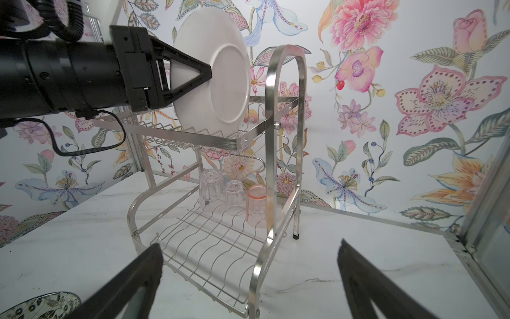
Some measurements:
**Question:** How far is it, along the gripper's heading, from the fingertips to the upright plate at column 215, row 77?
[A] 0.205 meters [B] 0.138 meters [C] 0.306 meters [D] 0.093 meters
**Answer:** [A]

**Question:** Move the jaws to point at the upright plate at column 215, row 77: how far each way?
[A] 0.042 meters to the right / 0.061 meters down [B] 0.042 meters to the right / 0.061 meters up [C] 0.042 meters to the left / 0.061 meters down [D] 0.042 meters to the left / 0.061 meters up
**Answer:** [D]

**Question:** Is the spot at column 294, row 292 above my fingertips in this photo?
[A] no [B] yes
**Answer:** [A]

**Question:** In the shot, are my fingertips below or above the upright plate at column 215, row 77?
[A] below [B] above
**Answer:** [A]

